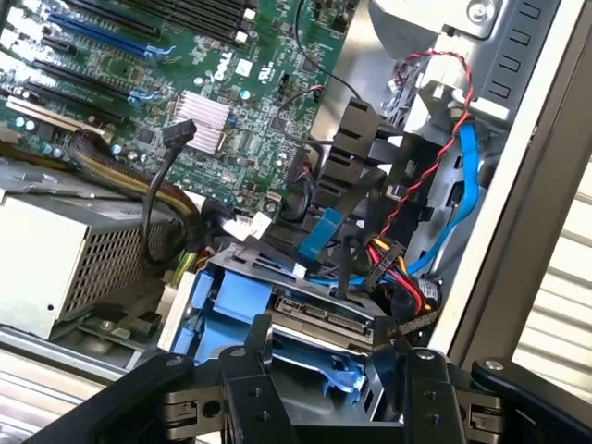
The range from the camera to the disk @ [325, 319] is 20.3 centimeters.
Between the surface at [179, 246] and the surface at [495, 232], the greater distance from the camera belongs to the surface at [179, 246].
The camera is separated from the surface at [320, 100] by 32.9 centimeters.
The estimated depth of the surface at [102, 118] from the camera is 31.9 centimeters.
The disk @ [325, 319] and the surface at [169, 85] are 25.2 centimeters apart.
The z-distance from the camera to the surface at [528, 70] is 24.8 centimeters.
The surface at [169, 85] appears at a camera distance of 32.5 centimeters.
